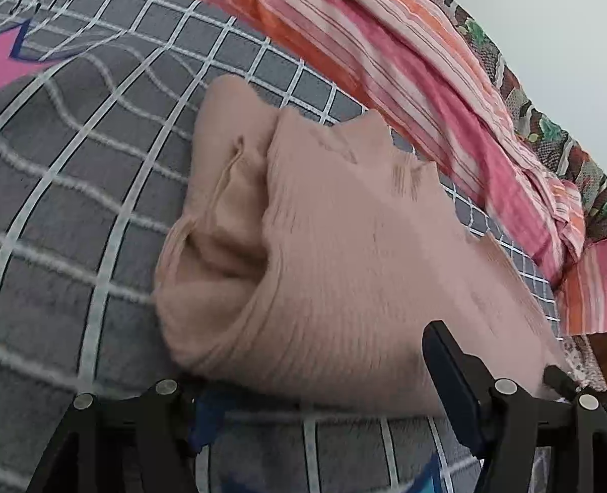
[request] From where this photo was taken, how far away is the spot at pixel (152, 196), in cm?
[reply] Its depth is about 13.4 cm.
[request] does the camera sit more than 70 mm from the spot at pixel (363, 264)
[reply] Yes.
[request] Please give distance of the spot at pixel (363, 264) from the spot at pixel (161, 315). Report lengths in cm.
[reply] Around 8.0 cm.
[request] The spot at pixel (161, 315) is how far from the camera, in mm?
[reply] Approximately 96 mm.
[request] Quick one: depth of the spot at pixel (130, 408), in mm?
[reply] Depth: 67 mm.
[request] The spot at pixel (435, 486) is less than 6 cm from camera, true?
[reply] No.
